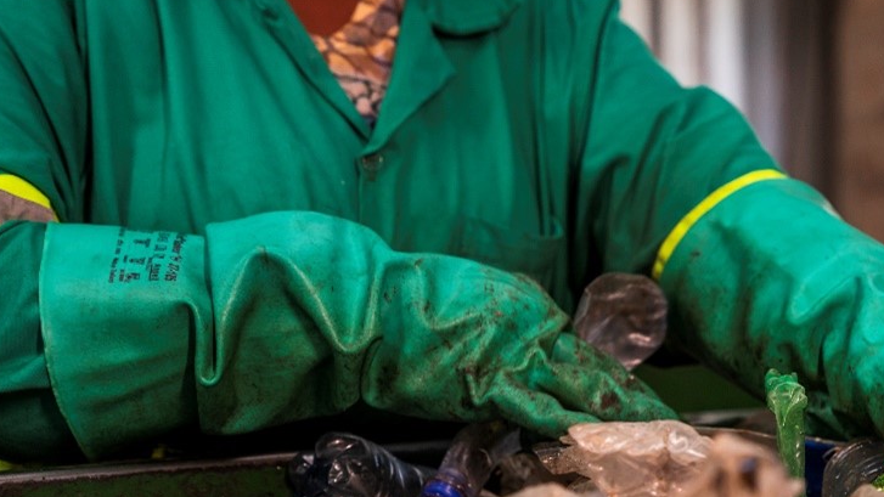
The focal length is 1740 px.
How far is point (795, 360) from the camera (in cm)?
106.6
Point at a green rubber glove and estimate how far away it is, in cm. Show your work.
Location: (302, 335)
Edge pixels: (45, 314), (670, 410)
Apparent size = √((670 − 45)² + (410 − 314)²) = 632 px
True size ≈ 35.1 cm
Distance from the camera = focal length × true size ÷ apparent size = 1740 × 35.1 ÷ 632 = 96.6 cm
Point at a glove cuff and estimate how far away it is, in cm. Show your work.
Location: (120, 331)
Edge pixels: (116, 227), (123, 446)
Apparent size = √((123 − 116)² + (446 − 227)²) = 219 px
True size ≈ 11.9 cm
Distance from the camera = focal length × true size ÷ apparent size = 1740 × 11.9 ÷ 219 = 94.5 cm
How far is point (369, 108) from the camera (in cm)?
119.2
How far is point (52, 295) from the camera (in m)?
0.93
